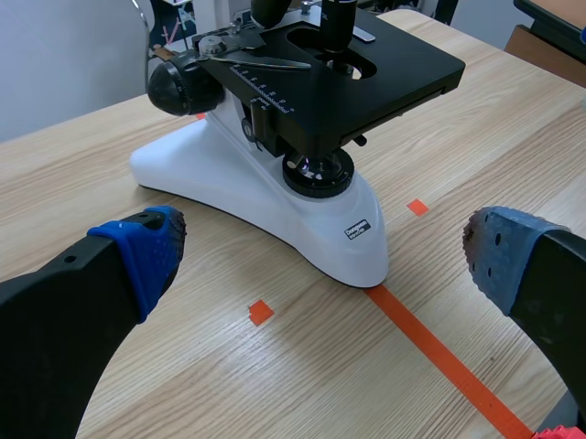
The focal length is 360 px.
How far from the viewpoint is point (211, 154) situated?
36.8cm

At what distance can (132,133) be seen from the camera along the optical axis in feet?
1.564

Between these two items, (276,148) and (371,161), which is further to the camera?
(371,161)

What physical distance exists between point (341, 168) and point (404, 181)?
147 millimetres

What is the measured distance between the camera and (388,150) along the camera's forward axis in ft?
1.534

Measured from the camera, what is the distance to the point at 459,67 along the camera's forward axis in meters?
0.238

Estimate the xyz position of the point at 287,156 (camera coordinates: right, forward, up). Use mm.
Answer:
(-7, 316, 61)

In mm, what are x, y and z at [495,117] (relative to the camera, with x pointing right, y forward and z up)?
(290, 519, 158)

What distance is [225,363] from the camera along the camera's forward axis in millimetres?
298

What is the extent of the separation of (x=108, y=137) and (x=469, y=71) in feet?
1.864

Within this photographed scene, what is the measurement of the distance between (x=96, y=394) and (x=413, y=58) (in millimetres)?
344

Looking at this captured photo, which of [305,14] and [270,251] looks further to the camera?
[270,251]

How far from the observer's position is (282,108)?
8.10 inches

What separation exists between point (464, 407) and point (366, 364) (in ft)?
0.267

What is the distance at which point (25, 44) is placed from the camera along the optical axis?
1.146m

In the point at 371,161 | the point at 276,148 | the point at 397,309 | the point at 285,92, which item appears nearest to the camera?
the point at 285,92

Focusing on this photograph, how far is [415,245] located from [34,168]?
454 millimetres

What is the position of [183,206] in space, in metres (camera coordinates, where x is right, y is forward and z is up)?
(-0.125, 0.399, 0.022)

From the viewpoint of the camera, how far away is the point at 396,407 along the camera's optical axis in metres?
0.281

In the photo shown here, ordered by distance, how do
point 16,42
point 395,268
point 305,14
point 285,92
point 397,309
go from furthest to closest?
point 16,42
point 395,268
point 397,309
point 305,14
point 285,92

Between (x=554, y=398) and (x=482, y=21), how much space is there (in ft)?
5.676

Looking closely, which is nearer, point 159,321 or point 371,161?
point 159,321

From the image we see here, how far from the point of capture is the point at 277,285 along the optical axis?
344mm
